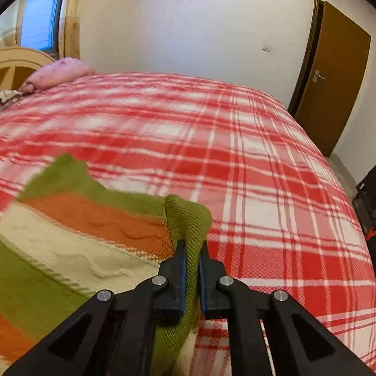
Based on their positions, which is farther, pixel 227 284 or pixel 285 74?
pixel 285 74

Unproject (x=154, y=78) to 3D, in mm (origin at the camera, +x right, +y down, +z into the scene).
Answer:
(-180, -596, 819)

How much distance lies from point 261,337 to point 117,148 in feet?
0.916

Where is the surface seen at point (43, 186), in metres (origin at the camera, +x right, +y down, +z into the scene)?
(-0.159, -0.005, 0.148)

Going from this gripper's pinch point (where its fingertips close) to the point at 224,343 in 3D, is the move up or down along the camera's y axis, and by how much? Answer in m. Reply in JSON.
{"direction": "down", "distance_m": 0.069}

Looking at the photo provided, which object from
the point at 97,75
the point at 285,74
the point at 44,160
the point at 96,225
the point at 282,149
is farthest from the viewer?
the point at 285,74

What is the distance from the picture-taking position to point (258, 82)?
5.298ft

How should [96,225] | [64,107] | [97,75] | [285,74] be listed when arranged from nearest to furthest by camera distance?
1. [96,225]
2. [64,107]
3. [97,75]
4. [285,74]

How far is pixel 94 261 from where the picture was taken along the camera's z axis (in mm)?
95

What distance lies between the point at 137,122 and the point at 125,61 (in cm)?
195.1

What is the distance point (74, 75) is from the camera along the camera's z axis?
3.033 feet

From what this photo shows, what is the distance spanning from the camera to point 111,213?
0.130 m

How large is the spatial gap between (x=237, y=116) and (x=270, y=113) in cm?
17.8

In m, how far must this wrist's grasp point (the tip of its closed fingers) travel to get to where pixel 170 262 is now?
0.041

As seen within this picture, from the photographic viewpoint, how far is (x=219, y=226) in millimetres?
173

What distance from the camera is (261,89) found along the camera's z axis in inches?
65.52

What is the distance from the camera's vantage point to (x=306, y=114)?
1592mm

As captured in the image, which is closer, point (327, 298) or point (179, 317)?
point (179, 317)

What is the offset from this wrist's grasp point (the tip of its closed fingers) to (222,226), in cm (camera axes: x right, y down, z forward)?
(3.2, -0.6, 4.6)

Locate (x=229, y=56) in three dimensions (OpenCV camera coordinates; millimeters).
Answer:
(428, -1414, 1493)

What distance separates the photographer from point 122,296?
0.210 feet

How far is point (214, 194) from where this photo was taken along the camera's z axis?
8.09 inches

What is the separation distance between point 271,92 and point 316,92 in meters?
0.546

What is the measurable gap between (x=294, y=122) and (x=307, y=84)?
151.9 centimetres

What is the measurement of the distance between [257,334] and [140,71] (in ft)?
7.300

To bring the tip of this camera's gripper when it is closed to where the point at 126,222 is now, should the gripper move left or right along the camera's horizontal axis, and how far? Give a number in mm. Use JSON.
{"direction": "left", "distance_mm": 48}

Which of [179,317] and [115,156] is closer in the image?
[179,317]
